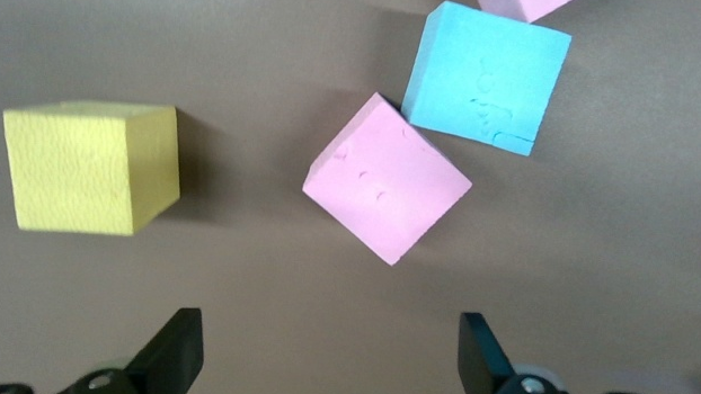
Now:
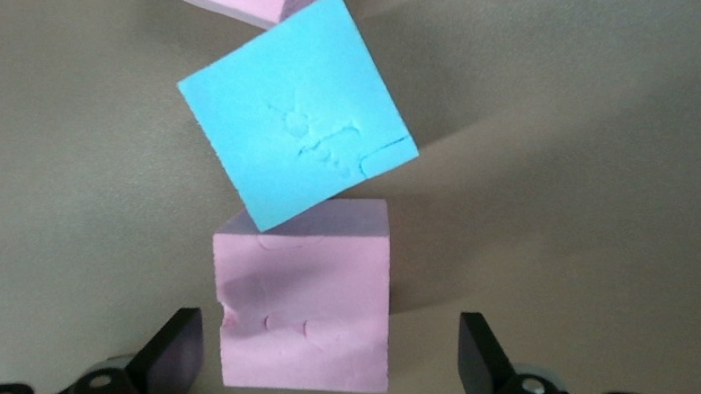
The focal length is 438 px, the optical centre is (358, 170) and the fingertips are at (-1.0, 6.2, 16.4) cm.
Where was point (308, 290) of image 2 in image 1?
[402, 177]
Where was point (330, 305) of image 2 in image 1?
[406, 194]
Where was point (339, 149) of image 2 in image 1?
[493, 117]
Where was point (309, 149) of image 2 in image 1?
[479, 102]
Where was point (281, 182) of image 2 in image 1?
[447, 106]
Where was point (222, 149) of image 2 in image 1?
[437, 60]
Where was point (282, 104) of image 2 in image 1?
[488, 66]
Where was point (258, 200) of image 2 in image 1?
[425, 104]
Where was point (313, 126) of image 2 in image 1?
[492, 93]
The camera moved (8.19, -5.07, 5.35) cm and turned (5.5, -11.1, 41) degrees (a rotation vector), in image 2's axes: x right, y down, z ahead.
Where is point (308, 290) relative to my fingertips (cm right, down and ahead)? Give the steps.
Match in image 1: (402, 177)
Lens distortion: small
Without the rotation = (402, 177) rotated by (-5.5, 11.1, -41) degrees = (492, 155)
Disparity in x = 492 − 308 = 184 px
Pixels from centre = 492 − 358 = 134 px
Depth = (focal length × move right − pixels from centre × move ahead) / disparity = (438 × 8.19 − 134 × 5.35) / 184 = (3587.22 − 716.9) / 184 = 2870.32 / 184 = 15.6 cm
Right of the camera = (x − centre x) × depth / focal length = (308 − 358) × 15.6 / 438 = -1.8 cm
Down from the camera = (y − centre y) × depth / focal length = (290 − 170) × 15.6 / 438 = 4.3 cm
From the fingertips = (right, down, depth) − fingertips = (-1.8, 4.3, 15.6) − (-1.0, 6.2, 16.4) = (-0.8, -1.9, -0.8) cm
Would closing now pinch that exact spot? no
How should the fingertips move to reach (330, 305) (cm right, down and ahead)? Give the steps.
Match in image 1: (406, 194)
Lens distortion: small
Without the rotation = (406, 194) rotated by (-5.5, 11.1, -41) degrees = (507, 165)
Disparity in x = 507 − 330 = 177 px
Pixels from centre = 507 − 358 = 149 px
Depth = (focal length × move right − pixels from centre × move ahead) / disparity = (438 × 8.19 − 149 × 5.35) / 177 = (3587.22 − 797.15) / 177 = 2790.07 / 177 = 15.8 cm
Right of the camera = (x − centre x) × depth / focal length = (330 − 358) × 15.8 / 438 = -1.0 cm
Down from the camera = (y − centre y) × depth / focal length = (305 − 170) × 15.8 / 438 = 4.9 cm
From the fingertips = (right, down, depth) − fingertips = (-1.0, 4.9, 15.8) − (-1.0, 6.2, 16.4) = (0.0, -1.3, -0.6) cm
Would closing now pinch that exact spot? maybe
